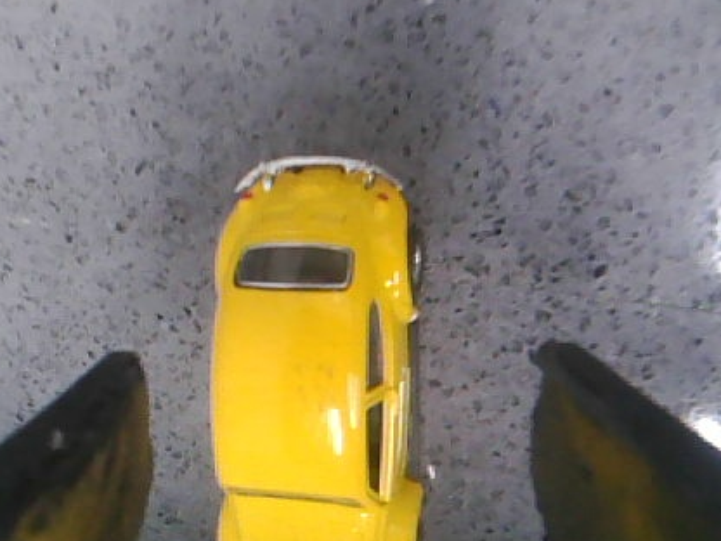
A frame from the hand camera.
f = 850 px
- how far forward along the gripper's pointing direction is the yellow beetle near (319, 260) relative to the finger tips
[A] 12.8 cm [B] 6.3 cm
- B
